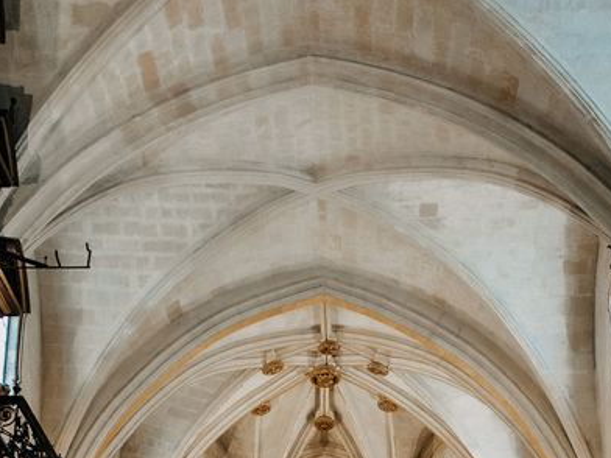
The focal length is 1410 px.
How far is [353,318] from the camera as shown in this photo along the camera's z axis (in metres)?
24.0

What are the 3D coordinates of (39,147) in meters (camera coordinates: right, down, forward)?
(-3.02, -0.93, 16.09)

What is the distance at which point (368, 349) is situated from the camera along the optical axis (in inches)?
973

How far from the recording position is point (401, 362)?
81.1 feet

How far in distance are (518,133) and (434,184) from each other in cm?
332

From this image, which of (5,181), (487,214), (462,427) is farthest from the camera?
(462,427)

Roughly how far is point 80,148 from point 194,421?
10390mm

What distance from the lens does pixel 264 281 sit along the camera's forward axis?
22529mm

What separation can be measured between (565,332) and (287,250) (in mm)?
4451

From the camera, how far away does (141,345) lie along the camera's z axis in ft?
71.9

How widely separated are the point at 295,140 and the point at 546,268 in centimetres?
440

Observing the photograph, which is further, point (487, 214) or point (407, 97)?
point (487, 214)

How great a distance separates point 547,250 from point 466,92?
452cm

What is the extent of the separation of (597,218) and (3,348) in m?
8.04

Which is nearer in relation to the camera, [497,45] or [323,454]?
[497,45]

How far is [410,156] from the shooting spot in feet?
62.4

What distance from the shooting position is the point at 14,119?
50.6ft

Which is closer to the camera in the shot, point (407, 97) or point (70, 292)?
point (407, 97)

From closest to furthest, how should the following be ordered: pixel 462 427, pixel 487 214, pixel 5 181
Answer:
pixel 5 181, pixel 487 214, pixel 462 427

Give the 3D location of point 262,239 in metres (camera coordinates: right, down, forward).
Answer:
(-0.66, 0.16, 21.73)

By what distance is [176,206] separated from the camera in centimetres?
2042

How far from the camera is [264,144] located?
19.4 m

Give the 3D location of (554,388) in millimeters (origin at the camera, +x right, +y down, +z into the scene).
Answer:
(3735, 2400, 21166)
